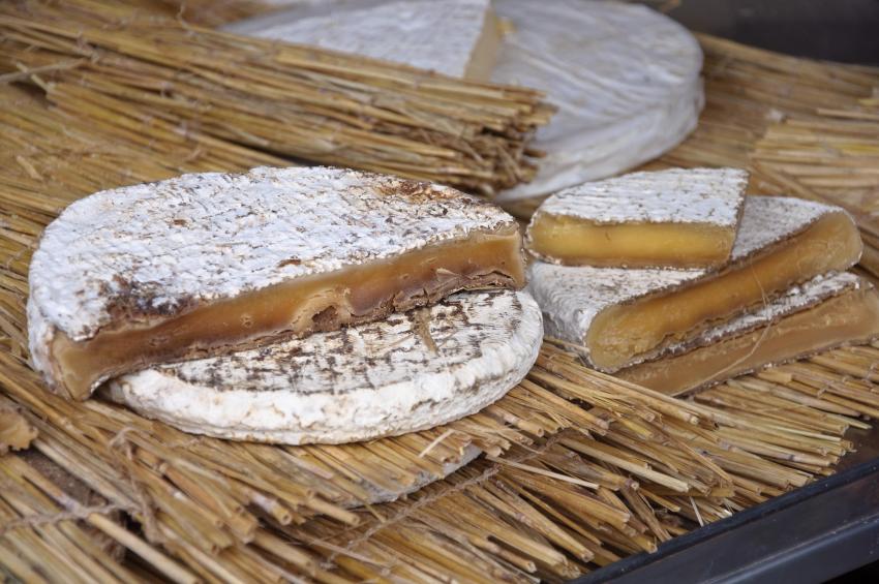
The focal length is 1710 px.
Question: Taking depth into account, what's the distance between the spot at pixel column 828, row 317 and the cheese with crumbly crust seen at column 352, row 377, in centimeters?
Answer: 34.4 cm

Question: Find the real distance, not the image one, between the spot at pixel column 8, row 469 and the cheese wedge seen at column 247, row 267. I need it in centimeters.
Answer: 15.4 cm

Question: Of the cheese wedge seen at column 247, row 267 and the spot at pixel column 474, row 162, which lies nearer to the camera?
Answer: the cheese wedge seen at column 247, row 267

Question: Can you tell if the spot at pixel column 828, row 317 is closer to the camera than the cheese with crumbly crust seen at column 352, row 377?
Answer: no

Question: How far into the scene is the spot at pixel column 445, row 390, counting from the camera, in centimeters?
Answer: 83.9 cm

